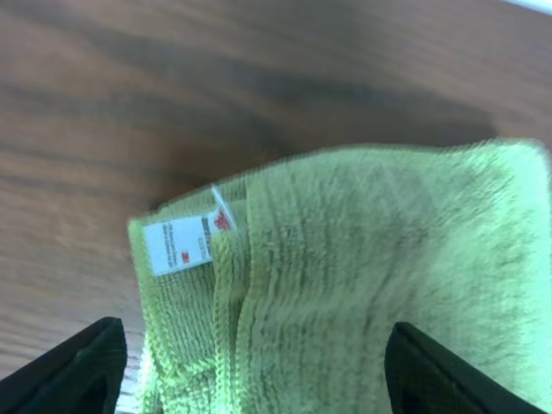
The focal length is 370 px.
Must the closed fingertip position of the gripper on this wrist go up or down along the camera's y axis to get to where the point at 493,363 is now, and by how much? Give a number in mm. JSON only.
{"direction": "down", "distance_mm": 26}

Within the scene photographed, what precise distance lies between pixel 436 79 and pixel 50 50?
19.3 centimetres

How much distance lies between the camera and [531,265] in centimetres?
15.1

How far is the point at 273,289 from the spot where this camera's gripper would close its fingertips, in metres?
0.035

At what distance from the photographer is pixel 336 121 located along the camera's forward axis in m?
0.187

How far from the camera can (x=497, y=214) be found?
149 millimetres

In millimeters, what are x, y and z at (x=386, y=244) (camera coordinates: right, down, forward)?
(40, 14, 138)

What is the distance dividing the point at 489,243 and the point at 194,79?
0.146 meters

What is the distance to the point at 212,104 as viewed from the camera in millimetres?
178

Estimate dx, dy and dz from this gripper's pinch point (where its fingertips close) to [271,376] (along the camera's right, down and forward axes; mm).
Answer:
(5, 25, 34)

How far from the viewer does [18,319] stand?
15.3cm

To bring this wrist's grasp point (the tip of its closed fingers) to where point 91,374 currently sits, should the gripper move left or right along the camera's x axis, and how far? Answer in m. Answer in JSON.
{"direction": "left", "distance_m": 0.033}

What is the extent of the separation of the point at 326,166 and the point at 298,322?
0.057 metres

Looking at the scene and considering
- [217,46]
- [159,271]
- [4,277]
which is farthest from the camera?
[217,46]

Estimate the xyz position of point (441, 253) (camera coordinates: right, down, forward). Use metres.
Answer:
(0.062, 0.018, 0.145)

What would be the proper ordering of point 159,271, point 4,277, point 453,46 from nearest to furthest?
point 159,271 → point 4,277 → point 453,46

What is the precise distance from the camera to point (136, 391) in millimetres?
157

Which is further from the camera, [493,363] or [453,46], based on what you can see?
[453,46]

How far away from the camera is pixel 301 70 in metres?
0.188

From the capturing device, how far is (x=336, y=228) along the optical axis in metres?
0.134

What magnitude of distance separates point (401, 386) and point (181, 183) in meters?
0.122

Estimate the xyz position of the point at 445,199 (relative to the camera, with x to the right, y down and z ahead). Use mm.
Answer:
(64, -3, 144)

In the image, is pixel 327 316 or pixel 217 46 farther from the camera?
pixel 217 46

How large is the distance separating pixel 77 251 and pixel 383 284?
13.0cm

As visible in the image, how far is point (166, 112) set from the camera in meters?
0.175

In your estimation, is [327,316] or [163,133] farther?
[163,133]

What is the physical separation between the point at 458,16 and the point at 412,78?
0.047 metres
